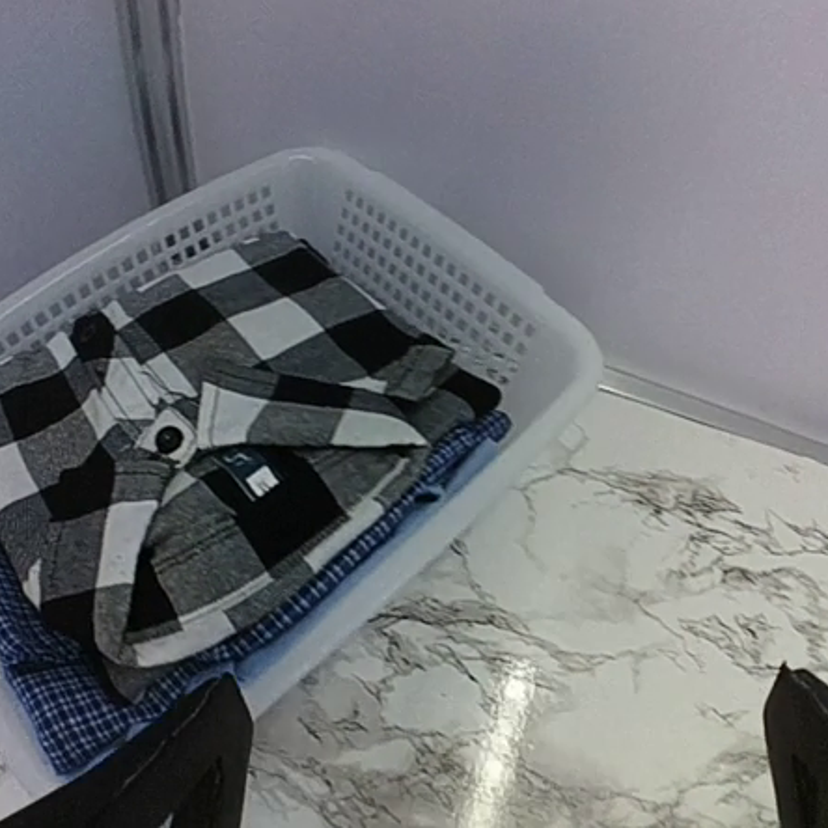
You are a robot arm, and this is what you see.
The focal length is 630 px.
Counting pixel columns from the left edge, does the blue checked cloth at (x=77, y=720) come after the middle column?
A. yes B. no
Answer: B.
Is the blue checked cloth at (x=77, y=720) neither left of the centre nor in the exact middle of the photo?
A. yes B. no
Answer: B.
